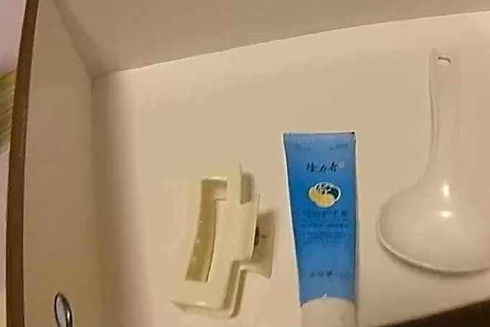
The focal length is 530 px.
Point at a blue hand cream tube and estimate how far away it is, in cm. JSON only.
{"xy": [321, 161], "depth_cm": 32.4}
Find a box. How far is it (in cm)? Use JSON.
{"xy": [170, 54], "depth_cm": 36.9}
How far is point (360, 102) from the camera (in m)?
0.35
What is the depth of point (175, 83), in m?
0.36
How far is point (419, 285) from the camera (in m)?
0.29
